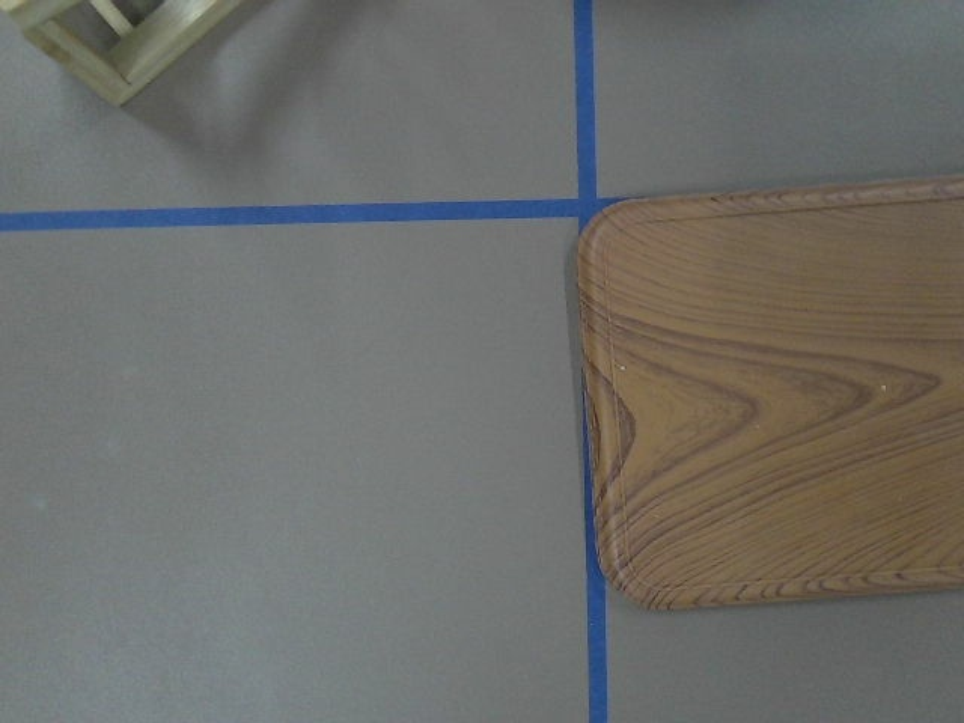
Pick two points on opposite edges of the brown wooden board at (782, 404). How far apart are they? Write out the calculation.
Actual size: about 21.2 cm
Endpoints: (768, 192), (796, 598)
Size in pixels = sqrt((796 - 768)^2 + (598 - 192)^2) = 407 px
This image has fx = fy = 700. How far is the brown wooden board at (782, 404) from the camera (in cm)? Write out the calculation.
Depth = focal length * actual size / size in pixels = 700 * 21.2 / 407 = 36.5 cm
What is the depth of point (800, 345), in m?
0.364
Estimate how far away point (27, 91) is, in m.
0.386
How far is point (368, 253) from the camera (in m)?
0.382
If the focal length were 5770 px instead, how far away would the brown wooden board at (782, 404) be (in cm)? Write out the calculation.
Depth = focal length * actual size / size in pixels = 5770 * 21.2 / 407 = 300.6 cm
